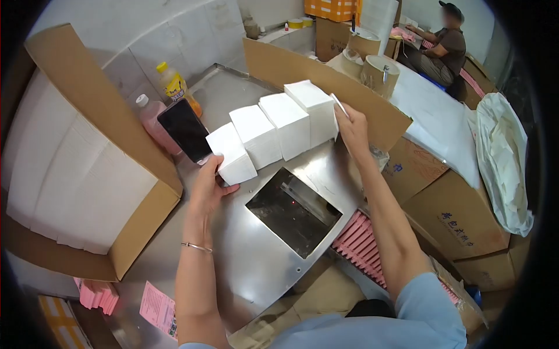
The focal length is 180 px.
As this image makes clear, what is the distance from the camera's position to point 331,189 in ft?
1.251

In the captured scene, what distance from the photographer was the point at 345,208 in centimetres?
35.4

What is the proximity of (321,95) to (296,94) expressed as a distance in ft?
0.171

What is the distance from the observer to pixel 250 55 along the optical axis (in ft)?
1.445

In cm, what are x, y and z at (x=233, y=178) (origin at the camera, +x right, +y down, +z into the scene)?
(-7.0, 1.9, 37.3)

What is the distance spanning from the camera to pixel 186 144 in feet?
1.553

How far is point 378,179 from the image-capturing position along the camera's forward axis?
0.935ft

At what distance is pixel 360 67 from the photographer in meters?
0.399

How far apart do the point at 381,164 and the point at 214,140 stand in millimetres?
397

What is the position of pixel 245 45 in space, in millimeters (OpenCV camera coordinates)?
(-63, -356, 419)

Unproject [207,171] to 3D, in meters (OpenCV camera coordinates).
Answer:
(-0.107, 0.003, 0.306)

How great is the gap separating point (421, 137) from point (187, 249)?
1.924 feet

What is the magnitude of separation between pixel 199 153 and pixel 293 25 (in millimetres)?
941

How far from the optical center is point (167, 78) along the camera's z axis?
363 millimetres

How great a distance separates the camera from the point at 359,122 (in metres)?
0.304

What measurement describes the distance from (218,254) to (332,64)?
0.642 m

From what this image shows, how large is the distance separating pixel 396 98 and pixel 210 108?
22.50 inches

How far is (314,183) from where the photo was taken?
38.6cm
